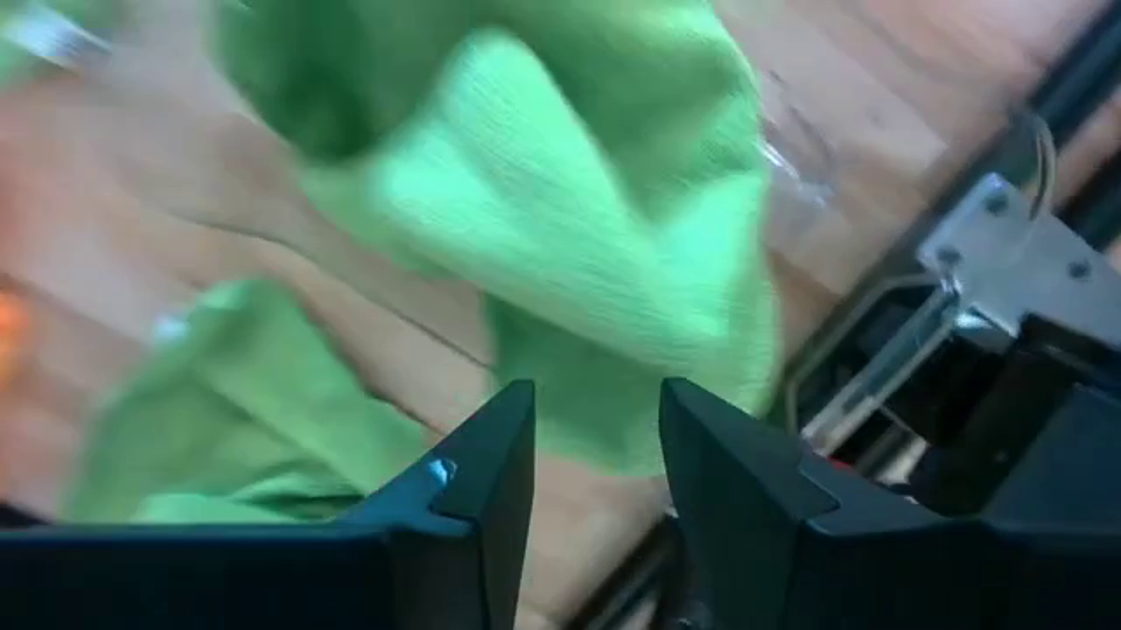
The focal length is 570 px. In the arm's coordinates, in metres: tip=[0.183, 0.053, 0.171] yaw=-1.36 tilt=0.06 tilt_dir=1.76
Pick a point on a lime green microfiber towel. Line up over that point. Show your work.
Lime green microfiber towel: at (242, 436)
Going straight down, the gripper lands at: (609, 355)
Error right in the picture ~ -0.173 m
Error up in the picture ~ -0.098 m
Picture right, in the arm's axes = (cos(yaw), sin(yaw)) = (cos(-1.36), sin(-1.36)) = (0.209, -0.978)
Picture up, in the arm's axes = (-sin(yaw), cos(yaw)) = (0.978, 0.209)
Move = error right * picture right + error up * picture up = -0.173 * (0.209, -0.978) + (-0.098) * (0.978, 0.209) = (-0.132, 0.149) m
Target = tip + move = (0.183, 0.053) + (-0.132, 0.149) = (0.051, 0.202) m
Distance to move = sqrt((-0.132)**2 + 0.149**2) = 0.199 m
Lined up before the move (within 0.02 m)? 0.199 >= 0.02, so no
